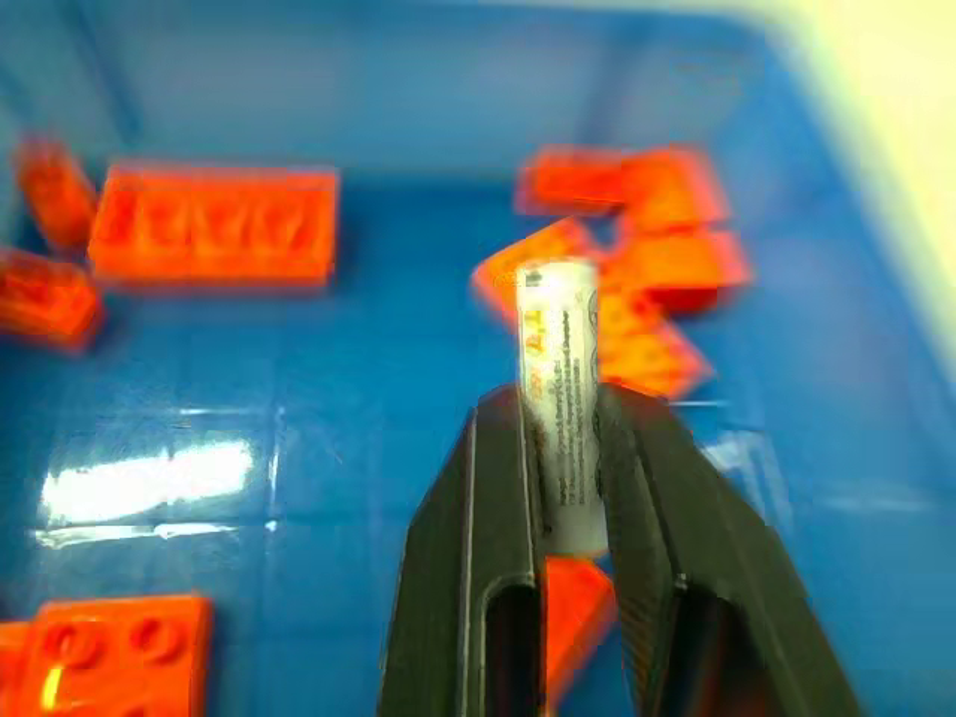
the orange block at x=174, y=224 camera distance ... 165 millimeters.
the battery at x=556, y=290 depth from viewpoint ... 93 millimeters.
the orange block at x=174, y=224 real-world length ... 66 millimeters.
